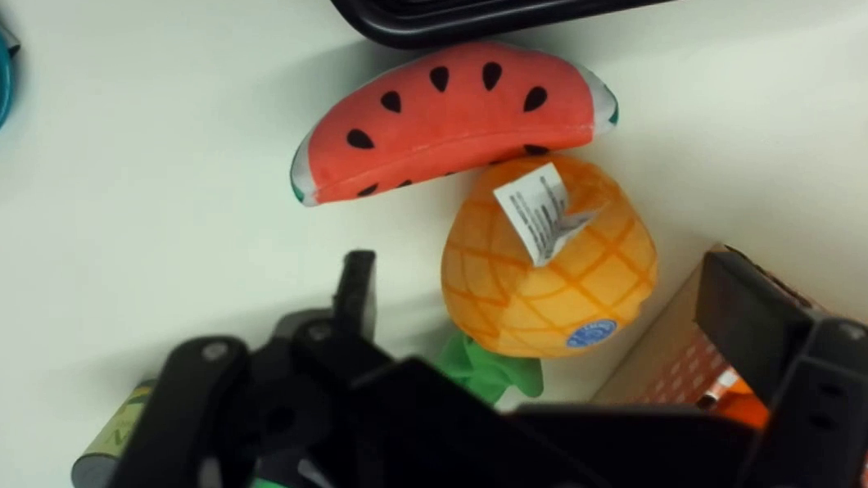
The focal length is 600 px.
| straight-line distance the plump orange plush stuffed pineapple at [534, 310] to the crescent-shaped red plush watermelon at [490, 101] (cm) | 8.3 |
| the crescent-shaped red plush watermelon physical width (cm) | 5.0 |
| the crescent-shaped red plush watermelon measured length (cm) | 12.2 |
